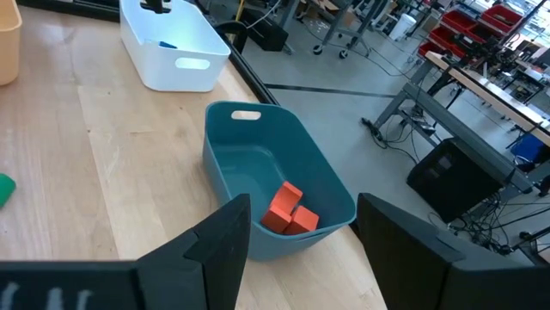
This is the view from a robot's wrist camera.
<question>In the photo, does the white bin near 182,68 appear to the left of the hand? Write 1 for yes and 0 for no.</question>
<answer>1</answer>
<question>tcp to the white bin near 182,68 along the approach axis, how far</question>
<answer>35.3 cm.</answer>
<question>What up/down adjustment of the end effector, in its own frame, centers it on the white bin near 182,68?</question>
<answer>3.4 cm up.</answer>
